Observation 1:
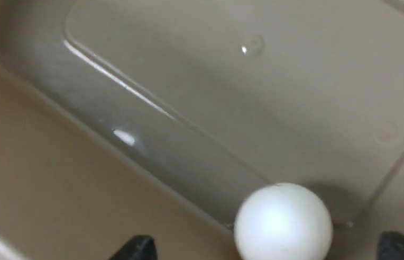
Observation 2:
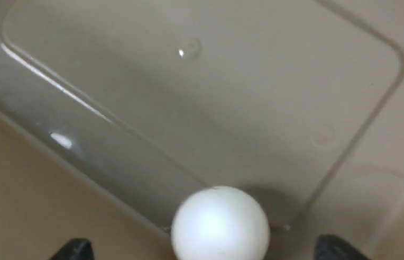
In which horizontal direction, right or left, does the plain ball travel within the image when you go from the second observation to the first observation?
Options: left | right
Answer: right
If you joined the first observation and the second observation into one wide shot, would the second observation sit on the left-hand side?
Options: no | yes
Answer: no
